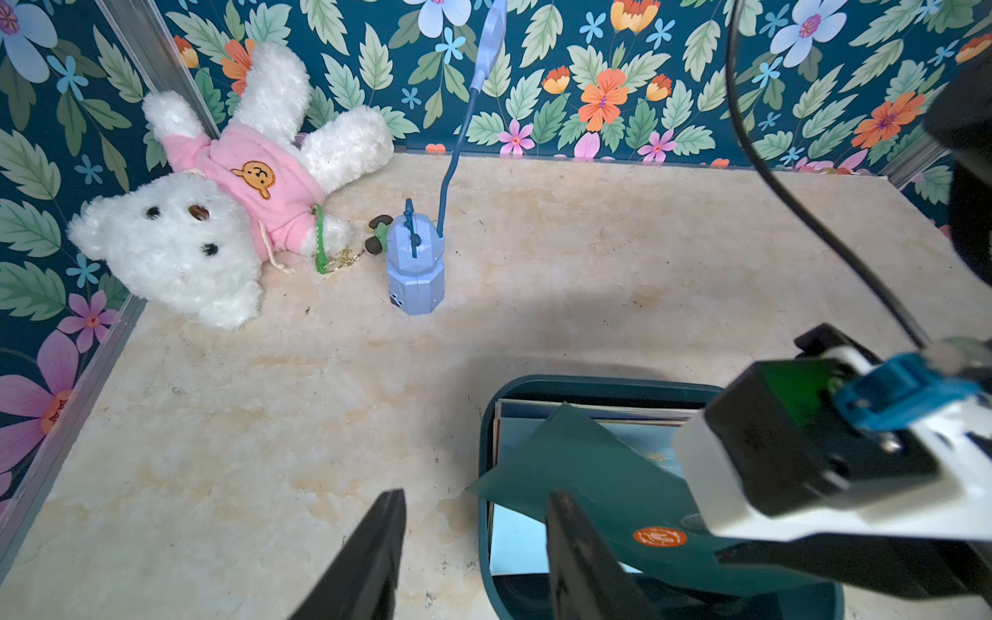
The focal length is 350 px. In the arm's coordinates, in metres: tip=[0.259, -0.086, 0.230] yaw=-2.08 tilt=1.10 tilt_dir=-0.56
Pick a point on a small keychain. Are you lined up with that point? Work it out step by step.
Small keychain: at (343, 258)
Spot straight below the gripper: (454, 555)
Gap right in the picture ≈ -0.145 m
Gap up in the picture ≈ 0.279 m
Picture right, in the arm's axes = (cos(yaw), sin(yaw)) = (cos(-2.08), sin(-2.08)) = (-0.487, -0.873)
Picture up, in the arm's axes = (-sin(yaw), cos(yaw)) = (0.873, -0.487)
Move = gap right × picture right + gap up × picture up = -0.145 × (-0.487, -0.873) + 0.279 × (0.873, -0.487) = (0.314, -0.009) m
New position = tip + move = (0.259, -0.086) + (0.314, -0.009) = (0.573, -0.095) m
Distance to move = √(0.314² + (-0.009)²) = 0.314 m
Lined up (within 0.02 m)? 0.314 ≥ 0.02, so no
